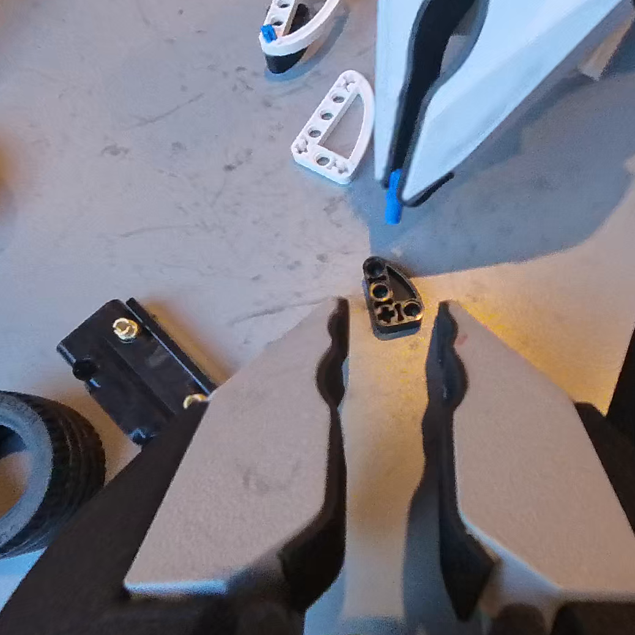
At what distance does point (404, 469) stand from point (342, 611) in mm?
42

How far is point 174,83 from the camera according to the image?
19.7 centimetres

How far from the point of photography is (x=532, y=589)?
0.058 metres

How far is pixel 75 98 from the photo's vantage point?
0.658 ft

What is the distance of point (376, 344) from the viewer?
15.4 centimetres

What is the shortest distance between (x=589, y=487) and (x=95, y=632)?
7.0 cm

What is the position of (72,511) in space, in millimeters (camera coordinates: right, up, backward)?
(-64, -53, -142)

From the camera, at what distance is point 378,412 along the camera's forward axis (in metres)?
0.147

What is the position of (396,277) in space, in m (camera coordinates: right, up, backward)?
(0.026, 0.012, -0.153)

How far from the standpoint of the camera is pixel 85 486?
0.145m

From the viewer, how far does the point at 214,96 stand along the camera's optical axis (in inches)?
7.58

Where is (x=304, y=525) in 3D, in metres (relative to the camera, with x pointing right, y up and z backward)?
(-0.001, -0.030, -0.070)

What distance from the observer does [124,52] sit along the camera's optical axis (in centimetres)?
20.4

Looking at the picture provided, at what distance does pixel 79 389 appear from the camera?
0.164 meters
